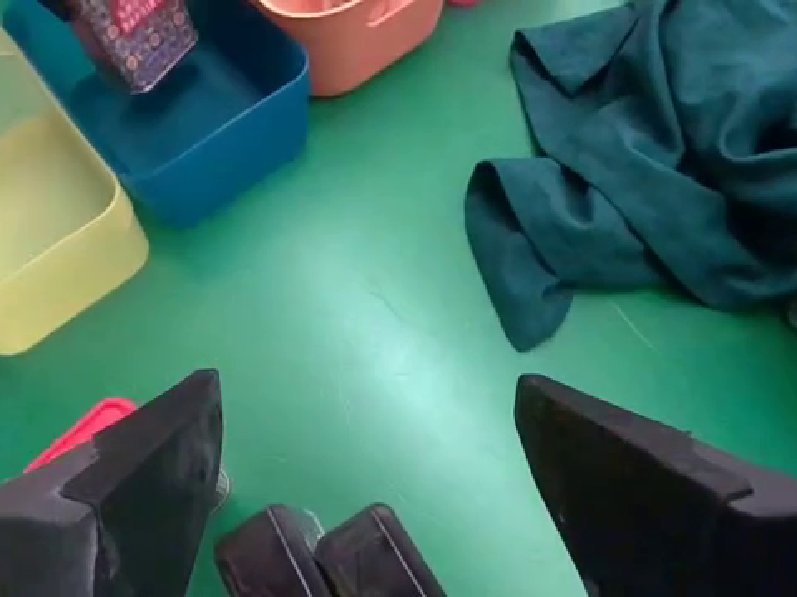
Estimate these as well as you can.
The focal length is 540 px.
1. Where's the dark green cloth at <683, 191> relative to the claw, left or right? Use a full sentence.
The lateral correction needed for the dark green cloth is to the right.
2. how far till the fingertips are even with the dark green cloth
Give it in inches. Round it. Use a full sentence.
The forward distance from the fingertips along the tool axis to the dark green cloth is 7 inches.
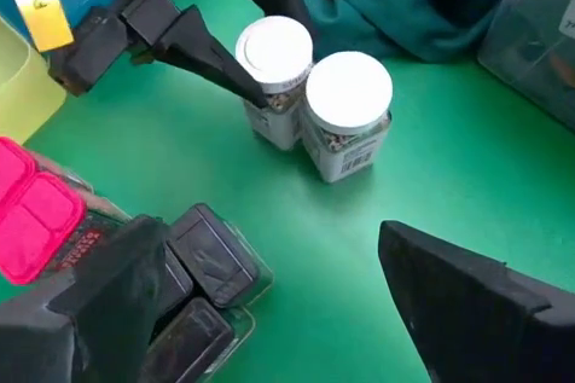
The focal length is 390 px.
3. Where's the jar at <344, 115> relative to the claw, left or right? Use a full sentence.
The lateral correction needed for the jar at <344, 115> is to the right.
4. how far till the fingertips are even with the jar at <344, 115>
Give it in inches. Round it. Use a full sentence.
The forward distance from the fingertips along the tool axis to the jar at <344, 115> is 4 inches.
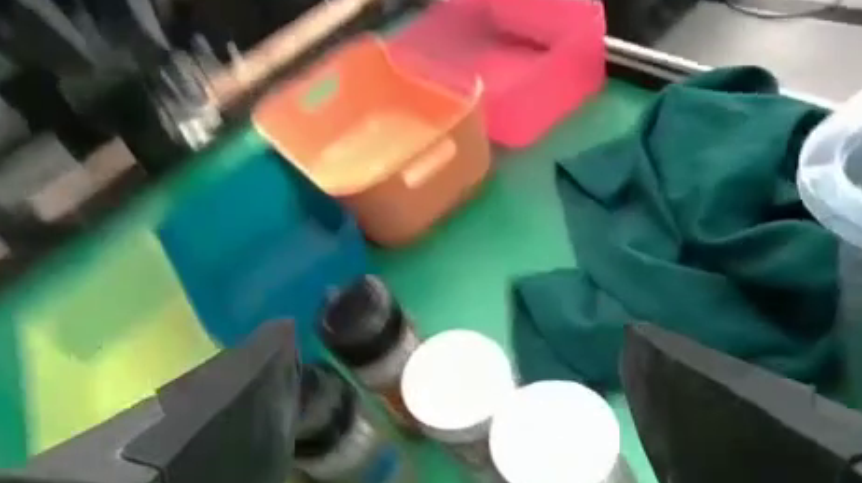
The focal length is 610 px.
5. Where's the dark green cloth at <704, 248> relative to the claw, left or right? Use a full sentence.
The lateral correction needed for the dark green cloth is to the right.
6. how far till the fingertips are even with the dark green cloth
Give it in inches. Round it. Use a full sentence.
The forward distance from the fingertips along the tool axis to the dark green cloth is 8 inches.
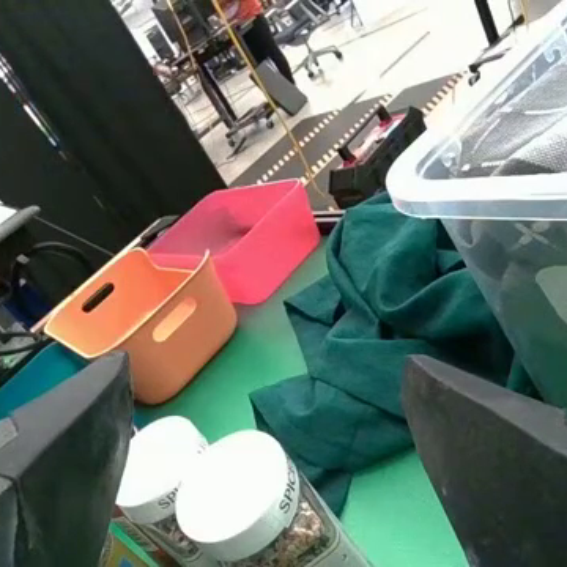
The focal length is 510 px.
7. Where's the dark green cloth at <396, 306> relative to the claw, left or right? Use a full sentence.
The lateral correction needed for the dark green cloth is to the right.
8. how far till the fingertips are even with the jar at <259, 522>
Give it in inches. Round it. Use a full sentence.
The forward distance from the fingertips along the tool axis to the jar at <259, 522> is 1 inch.
